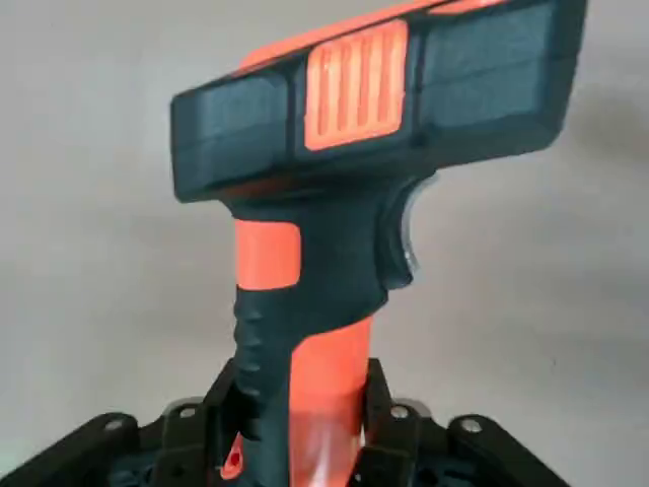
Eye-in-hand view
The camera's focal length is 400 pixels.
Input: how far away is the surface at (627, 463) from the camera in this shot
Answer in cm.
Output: 39.0 centimetres, roughly.
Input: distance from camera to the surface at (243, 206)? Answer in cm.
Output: It's roughly 10.7 centimetres from the lens.
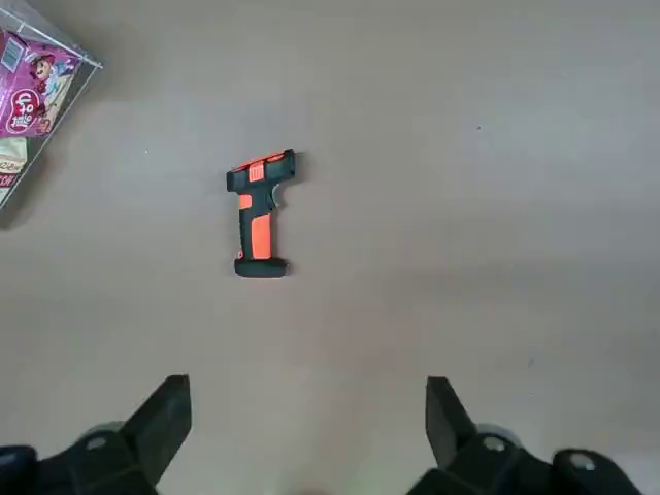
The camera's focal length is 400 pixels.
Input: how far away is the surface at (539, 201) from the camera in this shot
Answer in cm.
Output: 61.9 centimetres, roughly.
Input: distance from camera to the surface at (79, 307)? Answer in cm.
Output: It's roughly 66.1 centimetres from the lens.
